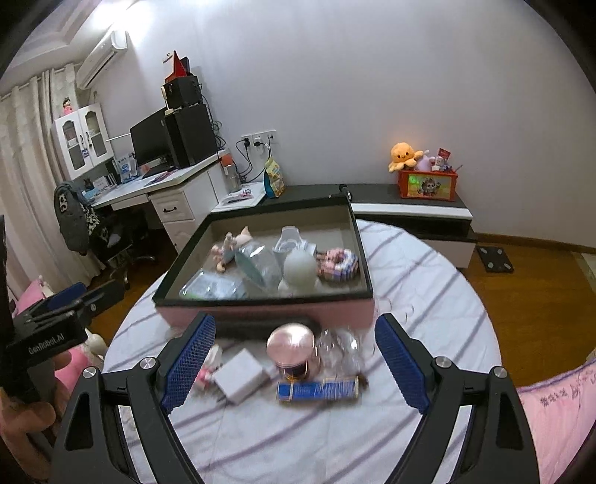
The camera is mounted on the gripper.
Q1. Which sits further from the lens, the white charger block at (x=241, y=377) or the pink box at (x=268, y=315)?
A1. the pink box

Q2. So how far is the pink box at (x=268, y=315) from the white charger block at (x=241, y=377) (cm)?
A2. 7.5 centimeters

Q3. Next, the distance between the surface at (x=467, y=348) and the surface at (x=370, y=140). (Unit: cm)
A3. 126.4 centimeters

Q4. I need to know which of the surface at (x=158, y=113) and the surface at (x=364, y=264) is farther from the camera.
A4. the surface at (x=158, y=113)

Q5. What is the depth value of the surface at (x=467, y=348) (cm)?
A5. 18.6 centimeters

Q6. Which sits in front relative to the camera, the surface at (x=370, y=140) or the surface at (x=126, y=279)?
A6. the surface at (x=370, y=140)

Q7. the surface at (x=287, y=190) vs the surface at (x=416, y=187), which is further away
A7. the surface at (x=287, y=190)

